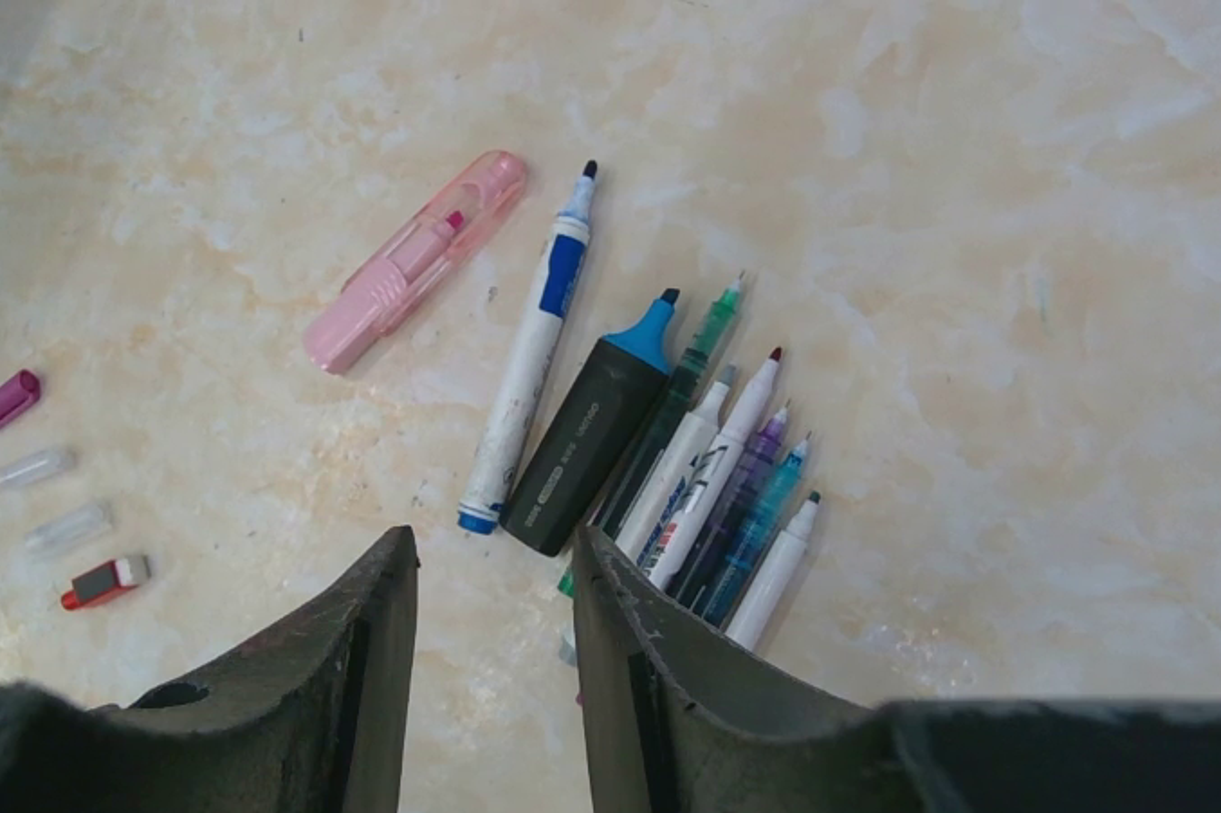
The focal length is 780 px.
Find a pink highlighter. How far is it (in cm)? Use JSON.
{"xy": [455, 224], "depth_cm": 29.5}
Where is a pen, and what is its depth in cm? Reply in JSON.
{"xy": [496, 458], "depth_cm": 27.1}
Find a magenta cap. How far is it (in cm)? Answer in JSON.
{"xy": [13, 397], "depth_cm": 35.8}
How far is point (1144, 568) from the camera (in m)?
0.218
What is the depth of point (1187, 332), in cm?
22.2
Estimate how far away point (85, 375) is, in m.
0.357
